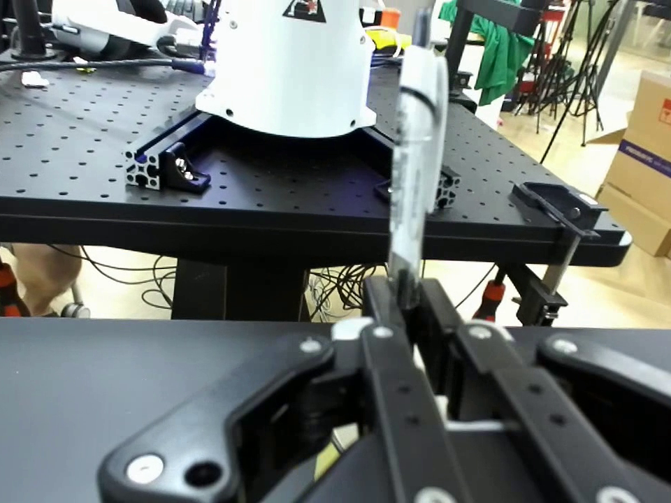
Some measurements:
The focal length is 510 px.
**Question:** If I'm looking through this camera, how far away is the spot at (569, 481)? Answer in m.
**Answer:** Roughly 0.074m from the viewpoint.

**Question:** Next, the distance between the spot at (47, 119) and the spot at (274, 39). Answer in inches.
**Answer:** About 9.9in.

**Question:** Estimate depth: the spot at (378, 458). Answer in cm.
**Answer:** Somewhere near 8.3cm.

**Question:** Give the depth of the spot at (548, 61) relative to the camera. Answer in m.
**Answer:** Somewhere near 4.160m.

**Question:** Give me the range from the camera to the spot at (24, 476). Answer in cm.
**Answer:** Maybe 25.9cm.

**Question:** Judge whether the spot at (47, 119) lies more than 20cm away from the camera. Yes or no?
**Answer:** yes

